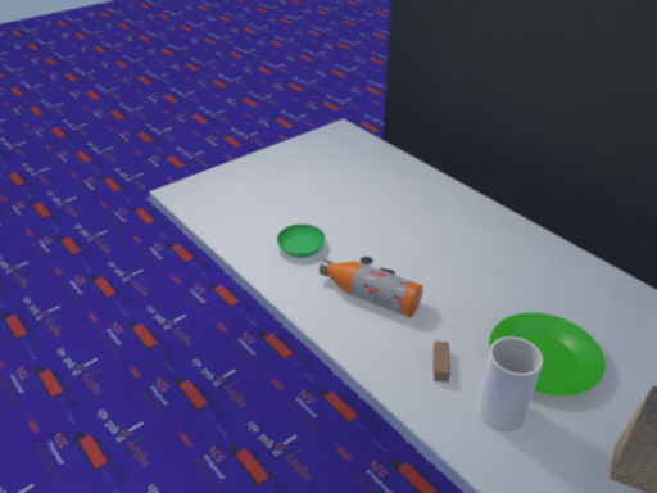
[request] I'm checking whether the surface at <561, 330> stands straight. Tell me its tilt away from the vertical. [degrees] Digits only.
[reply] 68
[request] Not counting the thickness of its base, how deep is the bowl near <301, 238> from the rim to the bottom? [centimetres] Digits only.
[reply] 2.0
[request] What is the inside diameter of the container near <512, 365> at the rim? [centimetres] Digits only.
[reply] 6.4
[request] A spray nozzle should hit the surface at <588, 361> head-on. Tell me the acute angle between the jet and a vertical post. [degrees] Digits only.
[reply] 22
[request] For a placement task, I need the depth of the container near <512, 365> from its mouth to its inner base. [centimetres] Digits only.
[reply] 11.8
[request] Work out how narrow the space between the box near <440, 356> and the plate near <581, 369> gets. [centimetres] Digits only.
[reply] 6.3
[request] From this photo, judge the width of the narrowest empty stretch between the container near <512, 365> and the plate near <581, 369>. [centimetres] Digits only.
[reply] 1.4
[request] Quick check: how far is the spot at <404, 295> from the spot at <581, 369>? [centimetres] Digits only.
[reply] 29.6
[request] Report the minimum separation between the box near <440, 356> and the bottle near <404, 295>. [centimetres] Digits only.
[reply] 6.9
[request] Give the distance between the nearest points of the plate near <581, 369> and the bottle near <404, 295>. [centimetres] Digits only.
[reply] 13.2
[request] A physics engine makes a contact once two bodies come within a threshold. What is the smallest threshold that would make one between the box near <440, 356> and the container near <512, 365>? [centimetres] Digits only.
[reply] 5.4
